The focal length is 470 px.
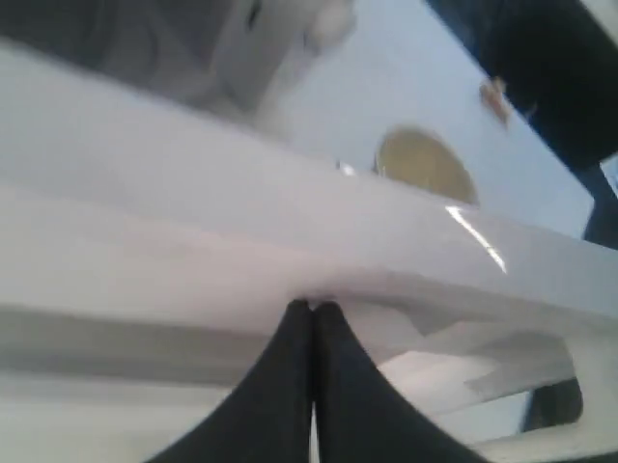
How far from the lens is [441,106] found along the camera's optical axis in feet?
2.149

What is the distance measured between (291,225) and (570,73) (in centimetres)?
136.5

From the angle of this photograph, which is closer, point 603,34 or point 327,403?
point 327,403

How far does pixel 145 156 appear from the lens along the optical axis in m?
0.091

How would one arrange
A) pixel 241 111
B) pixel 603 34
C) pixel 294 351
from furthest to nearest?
pixel 603 34
pixel 241 111
pixel 294 351

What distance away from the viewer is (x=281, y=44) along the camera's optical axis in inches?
15.13

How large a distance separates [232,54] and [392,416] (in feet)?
1.247

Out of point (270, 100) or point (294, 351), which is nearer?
point (294, 351)

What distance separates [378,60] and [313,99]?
0.162 m

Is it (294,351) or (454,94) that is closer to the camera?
(294,351)

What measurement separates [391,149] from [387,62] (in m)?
0.188

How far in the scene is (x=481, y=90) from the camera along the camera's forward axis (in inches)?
28.66

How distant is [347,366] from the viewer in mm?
85

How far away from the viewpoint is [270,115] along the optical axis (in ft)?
1.579

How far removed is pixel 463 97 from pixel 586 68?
28.39 inches

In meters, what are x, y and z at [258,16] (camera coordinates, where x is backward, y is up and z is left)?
(-0.372, 0.151, 0.038)

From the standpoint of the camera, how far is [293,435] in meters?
0.065

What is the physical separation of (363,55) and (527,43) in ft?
2.761

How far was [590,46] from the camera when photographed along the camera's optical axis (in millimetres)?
1178

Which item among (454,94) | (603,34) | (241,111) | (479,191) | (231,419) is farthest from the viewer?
(603,34)

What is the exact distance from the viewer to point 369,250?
11.0 centimetres

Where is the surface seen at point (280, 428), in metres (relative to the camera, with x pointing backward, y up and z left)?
(-0.066, -0.030, 0.004)

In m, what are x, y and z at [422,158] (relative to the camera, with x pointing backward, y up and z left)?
(-0.547, 0.059, -0.132)
